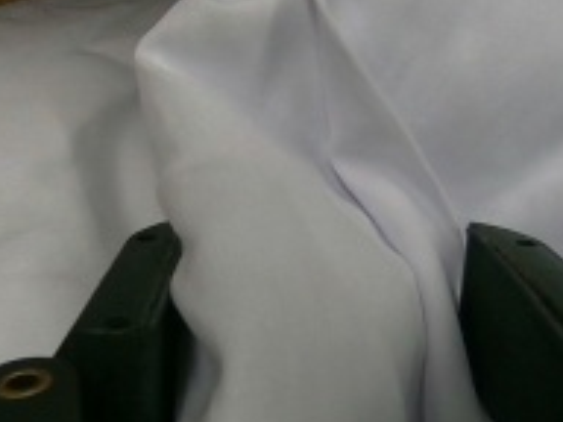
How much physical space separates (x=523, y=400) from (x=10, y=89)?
0.106 metres

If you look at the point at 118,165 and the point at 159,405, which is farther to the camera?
the point at 118,165

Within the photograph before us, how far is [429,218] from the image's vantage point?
0.324 ft

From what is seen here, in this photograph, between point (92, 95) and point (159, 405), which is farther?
point (92, 95)

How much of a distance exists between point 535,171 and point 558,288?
3.8cm

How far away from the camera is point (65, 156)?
0.343ft

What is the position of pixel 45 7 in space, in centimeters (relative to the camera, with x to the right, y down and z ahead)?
(-5.1, -4.4, 13.7)

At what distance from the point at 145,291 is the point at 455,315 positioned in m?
0.046

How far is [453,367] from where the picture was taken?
8.9 centimetres

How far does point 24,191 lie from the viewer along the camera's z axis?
10.0 cm

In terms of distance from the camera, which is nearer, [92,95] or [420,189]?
[420,189]

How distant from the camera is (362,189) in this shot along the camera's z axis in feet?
0.319

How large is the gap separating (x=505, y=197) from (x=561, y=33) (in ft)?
0.089

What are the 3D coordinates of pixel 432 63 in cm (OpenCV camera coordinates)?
(2.3, -2.2, 9.6)

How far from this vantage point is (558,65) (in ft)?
0.331

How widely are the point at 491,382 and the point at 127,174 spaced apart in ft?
0.208

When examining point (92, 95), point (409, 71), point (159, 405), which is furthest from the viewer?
point (92, 95)

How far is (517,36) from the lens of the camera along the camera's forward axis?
3.91 inches

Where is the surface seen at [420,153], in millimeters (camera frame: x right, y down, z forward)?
(21, -9, 97)

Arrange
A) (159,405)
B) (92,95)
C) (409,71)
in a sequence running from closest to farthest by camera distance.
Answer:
(159,405) < (409,71) < (92,95)

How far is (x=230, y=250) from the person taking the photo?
80 mm

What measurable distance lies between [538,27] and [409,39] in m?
0.021

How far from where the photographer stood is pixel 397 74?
96 mm
